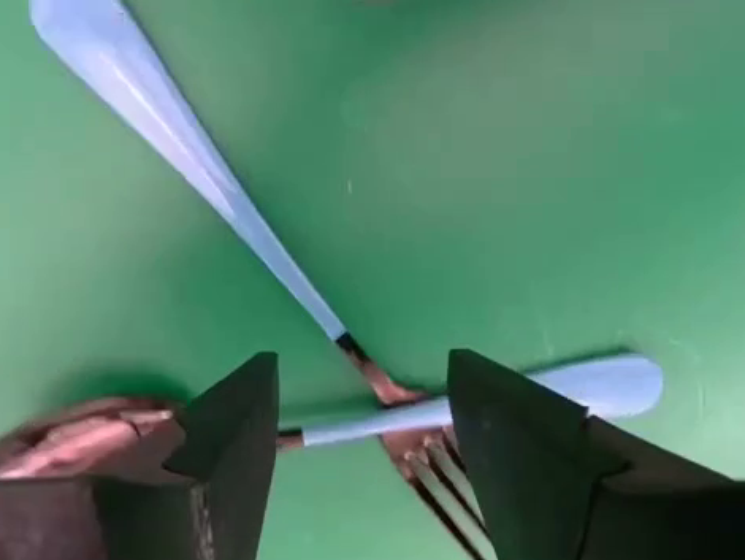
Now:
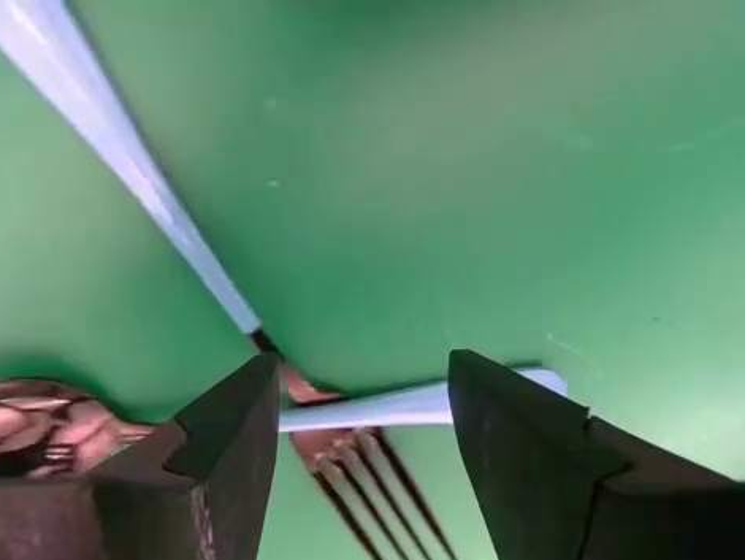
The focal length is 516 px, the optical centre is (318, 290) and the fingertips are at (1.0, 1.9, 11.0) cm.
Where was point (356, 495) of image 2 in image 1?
[451, 495]
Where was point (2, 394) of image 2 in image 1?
[109, 411]
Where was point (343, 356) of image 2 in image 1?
[432, 355]
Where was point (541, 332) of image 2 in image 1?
[637, 321]
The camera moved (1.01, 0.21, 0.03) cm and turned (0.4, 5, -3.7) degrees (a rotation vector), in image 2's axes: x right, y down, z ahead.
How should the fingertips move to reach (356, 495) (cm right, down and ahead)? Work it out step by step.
Same point in image 1: (451, 495)
Lens distortion: small
Corrected for the turn = (451, 495) rotated by (-0.4, -5, 3.7) degrees = (391, 502)
Disparity in x = 391 - 356 = 35 px
Pixels from centre = 391 - 318 = 73 px
Depth = (focal length * move right - pixels from centre * move ahead) / disparity = (516 * 1.01 - 73 * 0.03) / 35 = (521.16 - 2.19) / 35 = 518.97 / 35 = 14.8 cm
Right of the camera = (x - centre x) * depth / focal length = (356 - 318) * 14.8 / 516 = 1.1 cm
Down from the camera = (y - centre y) * depth / focal length = (495 - 290) * 14.8 / 516 = 5.9 cm
Offset = (right, down, depth) - fingertips = (1.1, 5.9, 14.8) - (1.0, 1.9, 11.0) = (0.1, 4.0, 3.8) cm
Between the fingers? no
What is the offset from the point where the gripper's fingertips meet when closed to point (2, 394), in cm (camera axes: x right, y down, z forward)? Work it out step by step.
Same point in image 1: (109, 411)
Lens distortion: small
Corrected for the turn = (109, 411) rotated by (-0.4, -5, 3.7) degrees = (46, 404)
Disparity in x = 46 - 2 = 44 px
Pixels from centre = 46 - 318 = -272 px
Depth = (focal length * move right - pixels from centre * move ahead) / disparity = (516 * 1.01 - (-272) * 0.03) / 44 = (521.16 - (-8.16)) / 44 = 529.32 / 44 = 12.0 cm
Right of the camera = (x - centre x) * depth / focal length = (2 - 318) * 12.0 / 516 = -7.3 cm
Down from the camera = (y - centre y) * depth / focal length = (394 - 290) * 12.0 / 516 = 2.4 cm
Offset = (right, down, depth) - fingertips = (-7.3, 2.4, 12.0) - (1.0, 1.9, 11.0) = (-8.3, 0.5, 1.0) cm
Between the fingers? no
